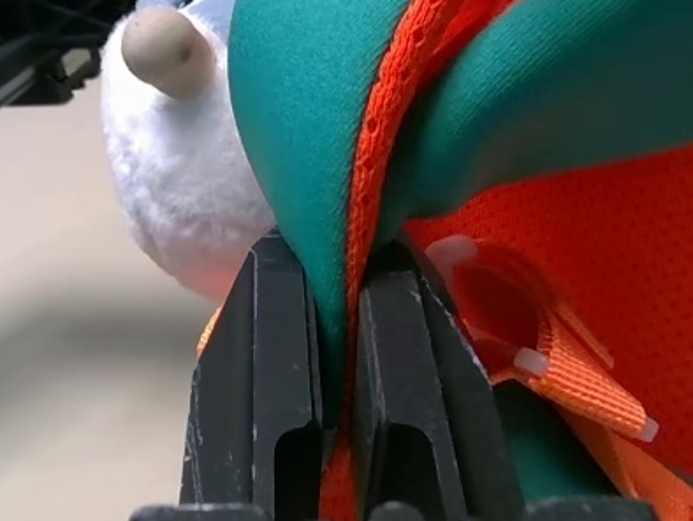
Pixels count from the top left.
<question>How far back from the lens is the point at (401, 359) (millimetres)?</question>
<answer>89 millimetres or so.</answer>
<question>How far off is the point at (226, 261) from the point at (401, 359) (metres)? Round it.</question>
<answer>0.07 metres or so.</answer>
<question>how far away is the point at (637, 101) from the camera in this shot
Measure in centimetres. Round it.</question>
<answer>About 10 centimetres from the camera.</answer>
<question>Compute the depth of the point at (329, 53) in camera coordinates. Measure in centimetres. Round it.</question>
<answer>Depth: 9 centimetres.</answer>
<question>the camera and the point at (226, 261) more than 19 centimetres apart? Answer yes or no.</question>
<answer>no</answer>
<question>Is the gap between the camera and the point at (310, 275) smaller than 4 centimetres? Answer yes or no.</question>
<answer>no</answer>
